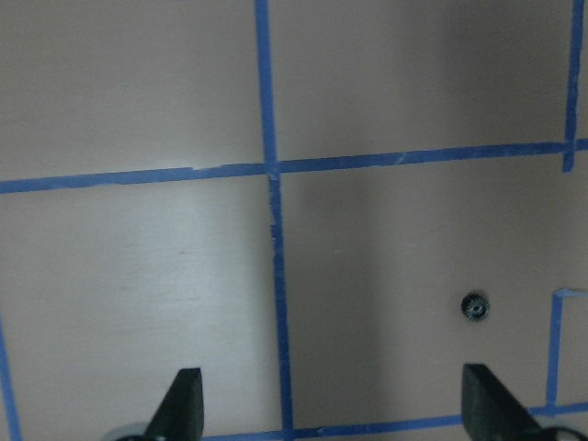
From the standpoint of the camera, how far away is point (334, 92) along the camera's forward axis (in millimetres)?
335

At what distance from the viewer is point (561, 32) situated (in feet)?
1.089

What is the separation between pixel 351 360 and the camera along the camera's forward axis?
0.377m

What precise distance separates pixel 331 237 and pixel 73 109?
0.746ft

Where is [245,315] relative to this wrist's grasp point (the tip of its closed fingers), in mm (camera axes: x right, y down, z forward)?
(-56, 23, 206)

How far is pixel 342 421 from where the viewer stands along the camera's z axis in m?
0.387

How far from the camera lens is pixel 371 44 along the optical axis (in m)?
0.329

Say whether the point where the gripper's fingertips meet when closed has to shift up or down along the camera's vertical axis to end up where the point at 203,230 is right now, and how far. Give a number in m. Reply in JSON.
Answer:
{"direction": "up", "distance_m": 0.051}

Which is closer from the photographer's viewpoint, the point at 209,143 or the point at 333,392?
the point at 209,143

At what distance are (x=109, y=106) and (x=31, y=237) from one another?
126 mm

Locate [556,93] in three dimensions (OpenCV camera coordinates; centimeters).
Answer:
(20.8, -10.3, 34.0)

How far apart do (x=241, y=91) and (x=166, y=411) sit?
0.265m

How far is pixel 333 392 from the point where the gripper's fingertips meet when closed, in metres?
0.242

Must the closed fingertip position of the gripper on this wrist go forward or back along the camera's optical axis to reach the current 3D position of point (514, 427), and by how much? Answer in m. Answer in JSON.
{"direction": "back", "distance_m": 0.050}

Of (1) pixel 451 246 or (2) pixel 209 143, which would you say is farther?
(1) pixel 451 246

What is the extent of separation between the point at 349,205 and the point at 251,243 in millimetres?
88

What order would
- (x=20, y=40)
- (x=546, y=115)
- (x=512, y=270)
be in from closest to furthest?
(x=20, y=40)
(x=546, y=115)
(x=512, y=270)

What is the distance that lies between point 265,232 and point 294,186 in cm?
4.5

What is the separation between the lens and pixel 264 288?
36.2 centimetres

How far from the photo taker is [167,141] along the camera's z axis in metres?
0.337

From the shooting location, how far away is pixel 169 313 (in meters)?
0.363

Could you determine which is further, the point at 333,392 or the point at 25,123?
the point at 333,392

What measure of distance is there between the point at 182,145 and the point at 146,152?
0.029 m

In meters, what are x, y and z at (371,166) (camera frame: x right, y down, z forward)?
(0.061, -0.045, 0.346)

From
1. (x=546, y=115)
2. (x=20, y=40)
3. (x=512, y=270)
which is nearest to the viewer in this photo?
(x=20, y=40)

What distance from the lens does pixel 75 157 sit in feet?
1.106

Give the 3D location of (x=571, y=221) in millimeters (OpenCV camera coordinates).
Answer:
(233, 0, 360)
